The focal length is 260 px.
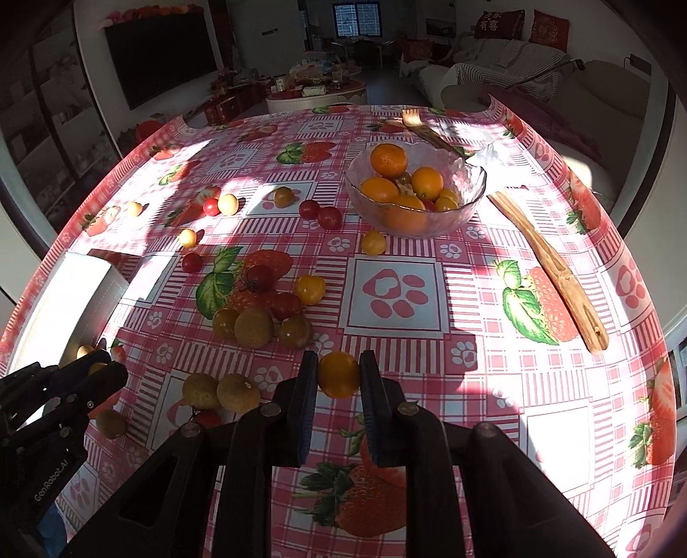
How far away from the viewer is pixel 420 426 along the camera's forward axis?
0.069 m

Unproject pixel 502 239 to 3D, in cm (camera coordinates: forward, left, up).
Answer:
(21.1, -15.7, 5.1)

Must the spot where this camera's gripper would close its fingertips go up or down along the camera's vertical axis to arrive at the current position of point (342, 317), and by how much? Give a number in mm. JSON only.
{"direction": "up", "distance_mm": 19}

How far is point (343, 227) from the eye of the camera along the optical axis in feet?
0.777

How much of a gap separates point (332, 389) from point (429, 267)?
132 millimetres

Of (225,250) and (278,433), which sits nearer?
(278,433)

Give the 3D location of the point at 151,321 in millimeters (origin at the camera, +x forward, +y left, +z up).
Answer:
(198, 170, -26)

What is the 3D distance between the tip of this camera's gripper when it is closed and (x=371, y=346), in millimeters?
44

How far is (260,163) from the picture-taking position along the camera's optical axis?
346mm

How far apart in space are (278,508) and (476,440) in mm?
120

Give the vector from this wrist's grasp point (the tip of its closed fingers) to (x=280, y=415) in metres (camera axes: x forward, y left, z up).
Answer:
(-0.053, 0.019, -0.002)

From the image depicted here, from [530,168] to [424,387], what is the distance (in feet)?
1.153

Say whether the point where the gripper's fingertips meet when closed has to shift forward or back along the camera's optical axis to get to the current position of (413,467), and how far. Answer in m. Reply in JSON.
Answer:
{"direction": "back", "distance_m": 0.072}

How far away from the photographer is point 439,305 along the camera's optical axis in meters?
0.179

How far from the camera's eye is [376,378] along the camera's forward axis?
9.6cm

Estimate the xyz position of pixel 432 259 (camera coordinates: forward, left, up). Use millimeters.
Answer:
(205, -78, 28)

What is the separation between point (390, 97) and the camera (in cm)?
212.6

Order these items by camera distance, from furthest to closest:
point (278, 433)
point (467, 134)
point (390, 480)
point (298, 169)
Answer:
point (467, 134) > point (298, 169) > point (390, 480) > point (278, 433)

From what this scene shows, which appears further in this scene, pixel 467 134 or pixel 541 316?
pixel 467 134

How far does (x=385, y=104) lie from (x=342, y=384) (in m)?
2.607

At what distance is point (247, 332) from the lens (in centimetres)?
16.1

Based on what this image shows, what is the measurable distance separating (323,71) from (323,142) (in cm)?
177.0

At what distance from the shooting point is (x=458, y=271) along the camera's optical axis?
0.195 meters

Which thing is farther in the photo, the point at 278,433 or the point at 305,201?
the point at 305,201

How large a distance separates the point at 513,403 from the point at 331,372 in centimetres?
12.2

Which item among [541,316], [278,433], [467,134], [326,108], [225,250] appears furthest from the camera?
[326,108]

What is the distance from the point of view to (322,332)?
0.178 m
